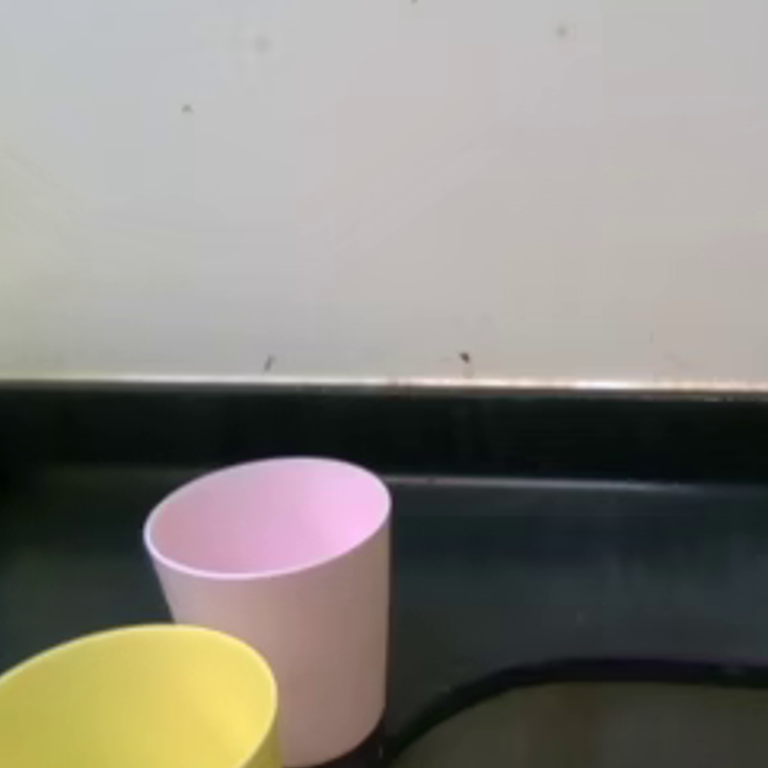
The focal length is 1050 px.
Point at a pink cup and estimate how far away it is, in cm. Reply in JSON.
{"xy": [269, 530], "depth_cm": 35.6}
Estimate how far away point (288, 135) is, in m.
0.467
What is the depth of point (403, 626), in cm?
40.9
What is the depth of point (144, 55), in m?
0.462
